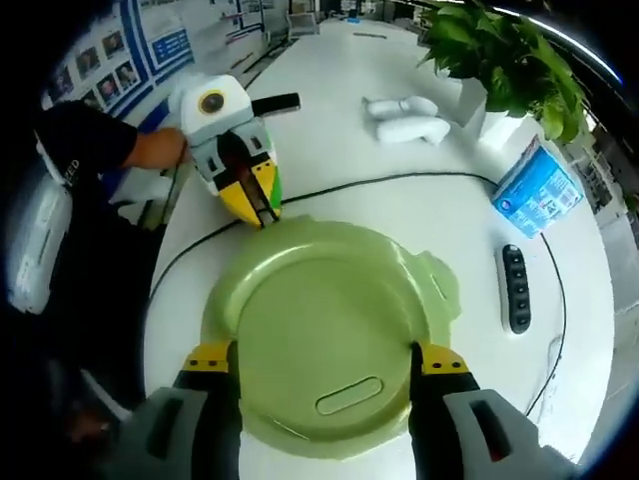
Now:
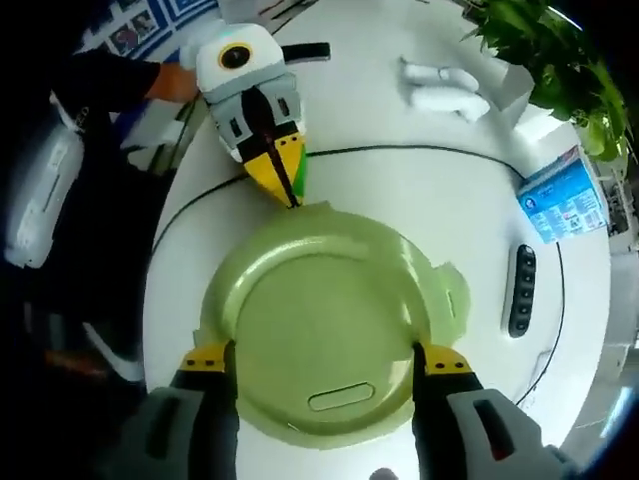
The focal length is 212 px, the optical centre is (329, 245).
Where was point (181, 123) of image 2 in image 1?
[169, 180]
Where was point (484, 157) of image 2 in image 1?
[453, 174]
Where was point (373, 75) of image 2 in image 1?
[341, 118]
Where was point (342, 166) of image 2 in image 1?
[322, 206]
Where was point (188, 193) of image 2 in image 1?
[180, 244]
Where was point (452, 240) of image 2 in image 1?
[436, 256]
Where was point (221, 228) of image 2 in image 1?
[214, 274]
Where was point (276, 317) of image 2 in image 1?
[275, 344]
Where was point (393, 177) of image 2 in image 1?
[370, 209]
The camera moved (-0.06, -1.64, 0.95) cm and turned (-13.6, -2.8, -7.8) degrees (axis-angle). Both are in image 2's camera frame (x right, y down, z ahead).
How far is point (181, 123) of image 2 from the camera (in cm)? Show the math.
Same point in image 1: (169, 180)
Lens distortion: too large to triangulate
Depth ≈ 33.5 cm
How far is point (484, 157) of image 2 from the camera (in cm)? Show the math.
Same point in image 1: (453, 174)
Lens distortion: too large to triangulate
Depth ≈ 22.4 cm
